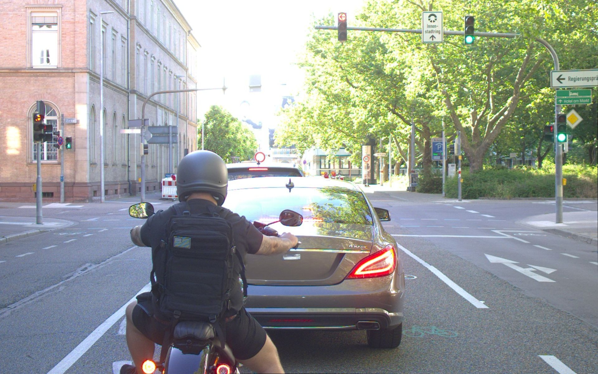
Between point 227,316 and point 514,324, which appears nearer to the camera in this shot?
point 227,316

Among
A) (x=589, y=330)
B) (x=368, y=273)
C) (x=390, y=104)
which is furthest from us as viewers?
(x=390, y=104)

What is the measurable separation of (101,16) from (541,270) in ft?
120

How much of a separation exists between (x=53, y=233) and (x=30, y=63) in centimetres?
2381

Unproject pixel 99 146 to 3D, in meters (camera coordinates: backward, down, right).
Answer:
(-48.84, -1.67, -9.04)

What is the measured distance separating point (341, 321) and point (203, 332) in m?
3.11

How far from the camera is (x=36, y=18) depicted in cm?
4825

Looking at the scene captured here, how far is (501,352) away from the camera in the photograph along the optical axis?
8.96 m

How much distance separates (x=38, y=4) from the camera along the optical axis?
158 ft

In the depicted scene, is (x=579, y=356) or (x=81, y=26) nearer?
(x=579, y=356)

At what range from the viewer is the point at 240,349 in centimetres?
515

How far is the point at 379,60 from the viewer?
230 ft

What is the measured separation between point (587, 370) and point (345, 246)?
2.13 meters

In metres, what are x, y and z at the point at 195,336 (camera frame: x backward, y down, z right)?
(-4.84, 0.69, -0.46)

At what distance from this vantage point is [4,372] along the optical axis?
8161 millimetres

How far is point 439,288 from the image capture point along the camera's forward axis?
13.7 metres

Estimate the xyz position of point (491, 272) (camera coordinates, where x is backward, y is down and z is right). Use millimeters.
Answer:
(-16120, 1337, 2945)

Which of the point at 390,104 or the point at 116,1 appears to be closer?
the point at 116,1

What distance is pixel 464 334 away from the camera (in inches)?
392

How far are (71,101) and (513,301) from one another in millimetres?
38333

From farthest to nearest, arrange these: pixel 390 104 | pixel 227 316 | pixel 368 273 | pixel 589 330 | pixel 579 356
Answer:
1. pixel 390 104
2. pixel 589 330
3. pixel 579 356
4. pixel 368 273
5. pixel 227 316

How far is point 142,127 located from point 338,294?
176 feet

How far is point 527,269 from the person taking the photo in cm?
1663
